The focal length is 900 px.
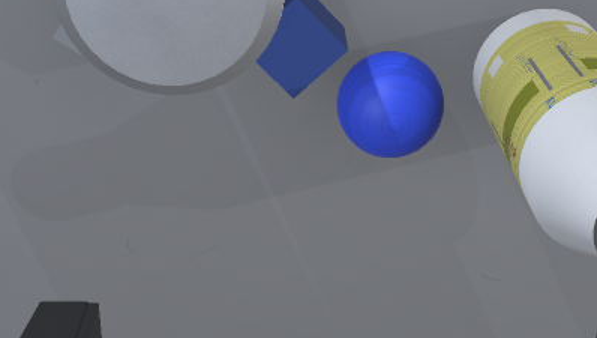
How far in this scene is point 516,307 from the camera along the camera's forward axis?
0.401m

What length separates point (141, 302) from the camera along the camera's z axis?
0.399m

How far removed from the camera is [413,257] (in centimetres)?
38.9

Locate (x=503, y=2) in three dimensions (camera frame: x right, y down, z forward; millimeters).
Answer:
(77, -63, 338)

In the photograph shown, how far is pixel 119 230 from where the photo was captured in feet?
1.253

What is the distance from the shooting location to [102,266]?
1.279 ft

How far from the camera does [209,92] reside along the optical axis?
13.93 inches

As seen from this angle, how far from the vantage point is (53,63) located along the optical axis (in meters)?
0.348

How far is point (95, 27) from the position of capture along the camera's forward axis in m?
0.202

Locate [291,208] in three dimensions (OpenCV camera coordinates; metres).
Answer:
(-0.003, 0.016, 0.378)

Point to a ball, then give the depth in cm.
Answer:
(390, 104), 31.5 cm

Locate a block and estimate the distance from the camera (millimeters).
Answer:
(302,41), 316 millimeters
